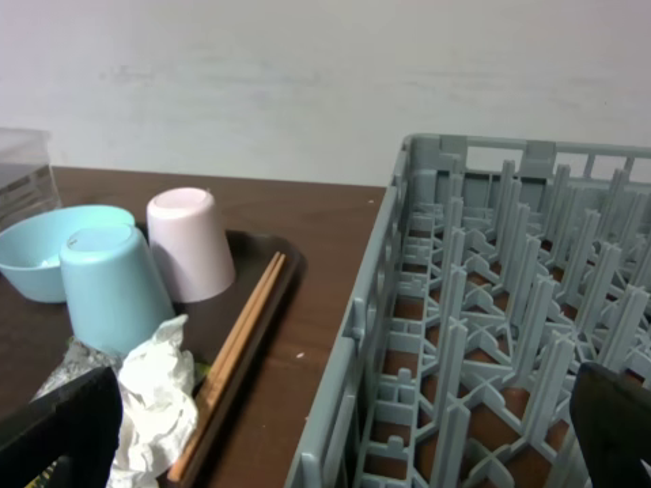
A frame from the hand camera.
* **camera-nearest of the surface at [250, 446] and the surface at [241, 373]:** the surface at [250, 446]
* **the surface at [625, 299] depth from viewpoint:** 263 millimeters
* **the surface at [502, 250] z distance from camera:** 429 millimeters
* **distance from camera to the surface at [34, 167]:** 505 millimeters
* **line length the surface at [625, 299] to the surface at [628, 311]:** 8 millimeters
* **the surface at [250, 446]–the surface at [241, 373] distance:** 55 millimeters
